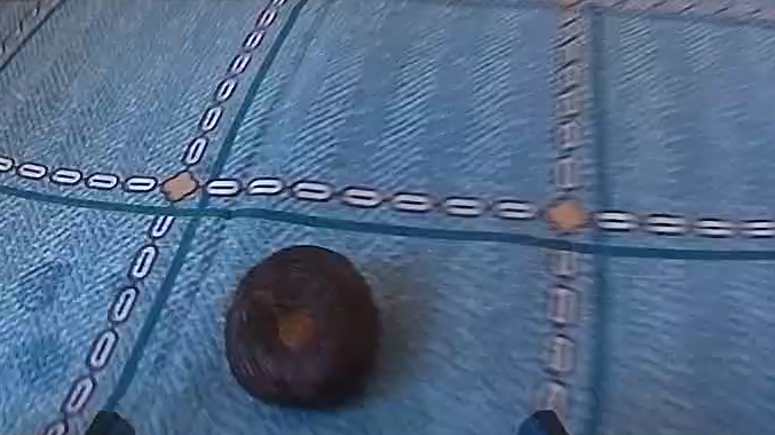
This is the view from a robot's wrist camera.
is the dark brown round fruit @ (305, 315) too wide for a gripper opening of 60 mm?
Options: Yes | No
No
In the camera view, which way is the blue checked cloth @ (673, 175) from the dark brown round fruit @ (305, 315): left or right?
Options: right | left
right
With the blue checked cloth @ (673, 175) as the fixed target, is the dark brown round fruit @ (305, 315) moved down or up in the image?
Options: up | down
up
